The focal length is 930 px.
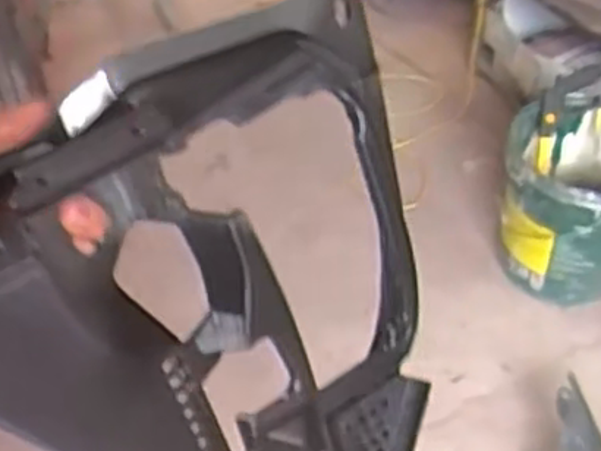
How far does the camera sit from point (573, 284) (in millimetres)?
1762

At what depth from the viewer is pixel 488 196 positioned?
6.547 feet

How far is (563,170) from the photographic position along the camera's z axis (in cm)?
189.6

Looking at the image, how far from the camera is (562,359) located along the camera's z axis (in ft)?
5.513

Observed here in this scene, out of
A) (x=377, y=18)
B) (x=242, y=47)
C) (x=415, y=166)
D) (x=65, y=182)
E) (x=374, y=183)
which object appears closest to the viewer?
(x=65, y=182)

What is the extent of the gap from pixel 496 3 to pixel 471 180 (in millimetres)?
460

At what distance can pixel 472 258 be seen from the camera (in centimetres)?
189.0

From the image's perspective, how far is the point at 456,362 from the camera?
5.715 feet

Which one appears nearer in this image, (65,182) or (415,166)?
(65,182)

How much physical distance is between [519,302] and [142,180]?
4.763 feet

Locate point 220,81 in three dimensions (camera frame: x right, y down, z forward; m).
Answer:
(-0.040, -0.072, 0.464)

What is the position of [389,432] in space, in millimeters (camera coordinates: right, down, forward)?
(50, 117, 534)

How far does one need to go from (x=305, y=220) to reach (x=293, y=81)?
1656mm

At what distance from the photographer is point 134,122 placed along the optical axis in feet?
1.423

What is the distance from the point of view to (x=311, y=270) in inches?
74.45

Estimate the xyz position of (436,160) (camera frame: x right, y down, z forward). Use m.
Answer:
(0.307, -0.148, 2.128)

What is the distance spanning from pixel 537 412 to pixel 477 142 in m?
0.749

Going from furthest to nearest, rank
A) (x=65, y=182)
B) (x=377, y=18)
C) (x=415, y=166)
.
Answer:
1. (x=377, y=18)
2. (x=415, y=166)
3. (x=65, y=182)

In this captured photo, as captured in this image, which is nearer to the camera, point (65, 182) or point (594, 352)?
point (65, 182)

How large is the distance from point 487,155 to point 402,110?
0.851 ft

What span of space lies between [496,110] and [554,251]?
62.0 centimetres

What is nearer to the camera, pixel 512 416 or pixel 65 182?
pixel 65 182

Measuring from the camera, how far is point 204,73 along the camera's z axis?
0.468 meters
